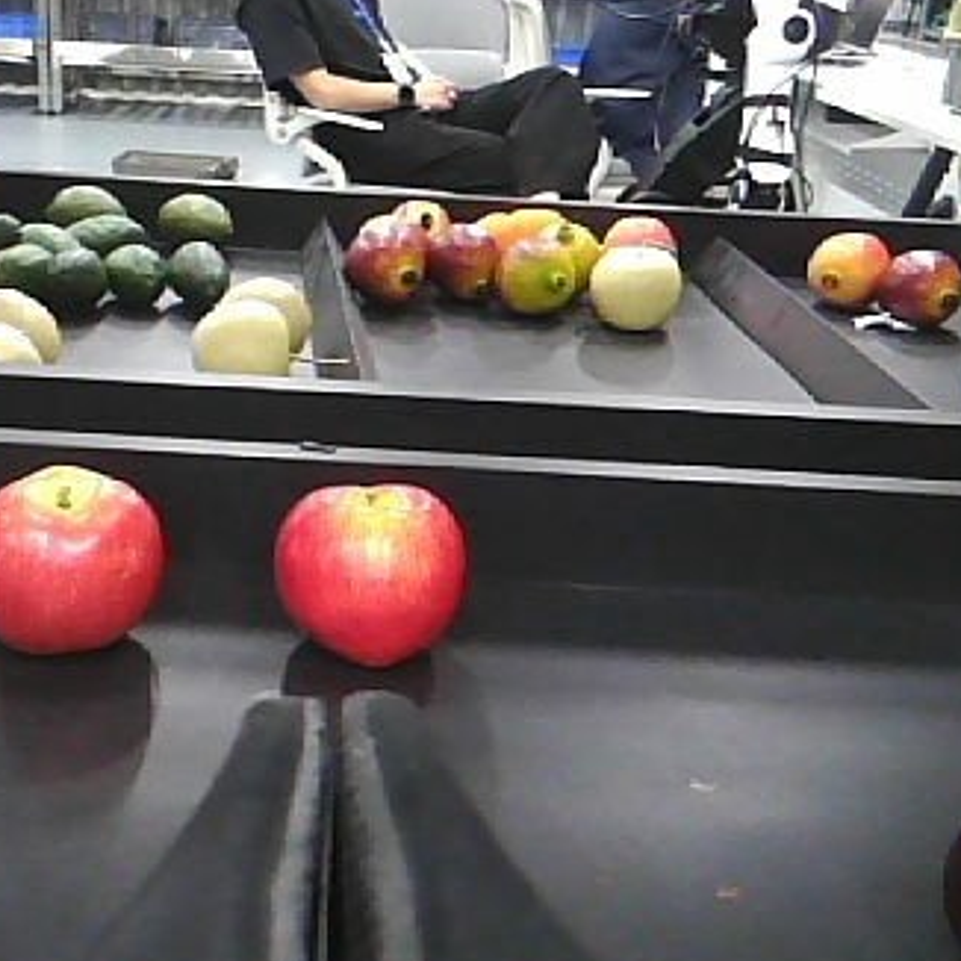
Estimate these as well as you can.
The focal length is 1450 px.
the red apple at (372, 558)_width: 10 centimetres
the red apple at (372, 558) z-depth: 71 centimetres
